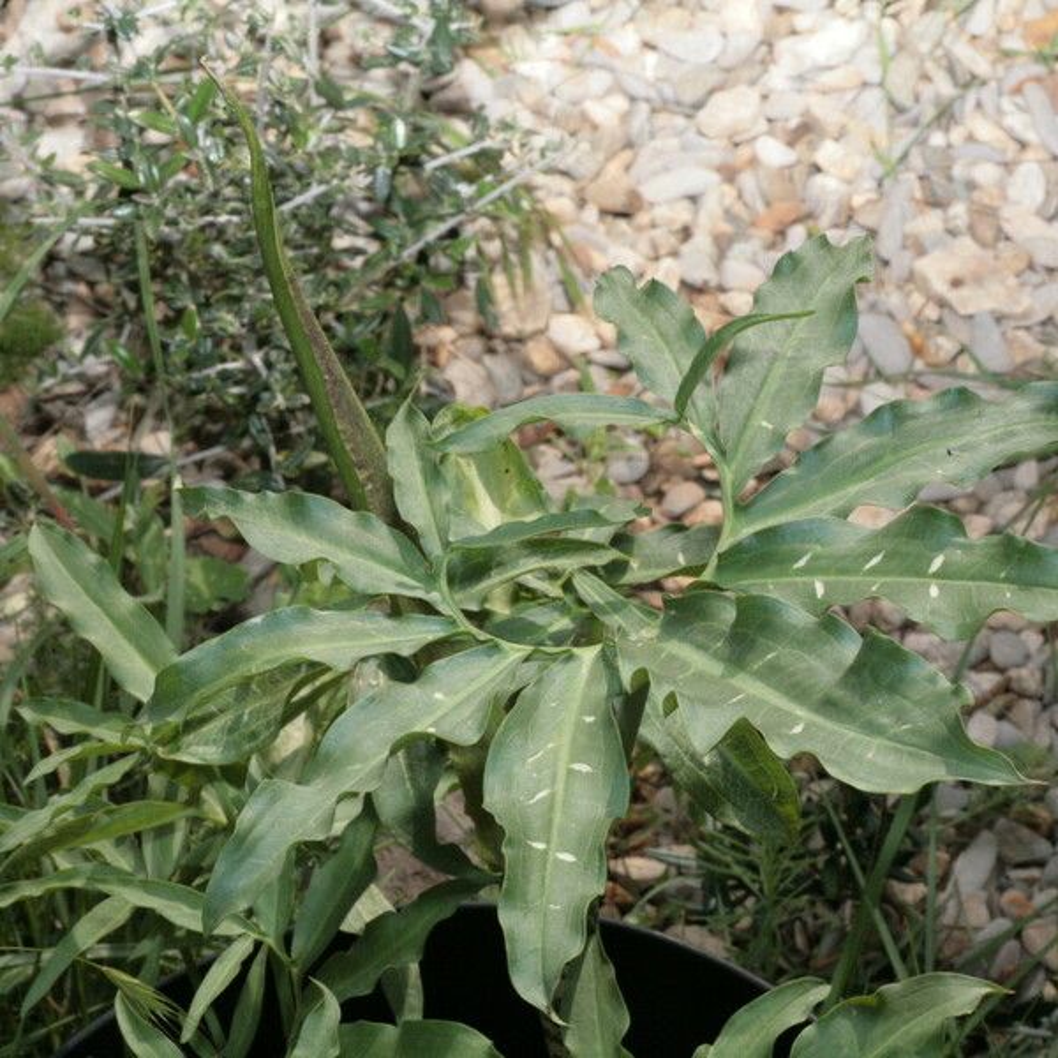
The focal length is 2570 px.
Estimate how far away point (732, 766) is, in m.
0.85
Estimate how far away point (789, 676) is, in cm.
78.1
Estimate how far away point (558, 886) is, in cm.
78.1
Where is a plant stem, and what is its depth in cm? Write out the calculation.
Pixel: (871, 898)
Edge pixels: (827, 1009), (916, 794)
Span in the image = sqrt((916 - 827)^2 + (1009 - 794)^2) = 233 px
Actual span: about 9.4 cm
Distance = focal length * actual span / span in the image = 2570 * 9.4 / 233 = 103.7 cm
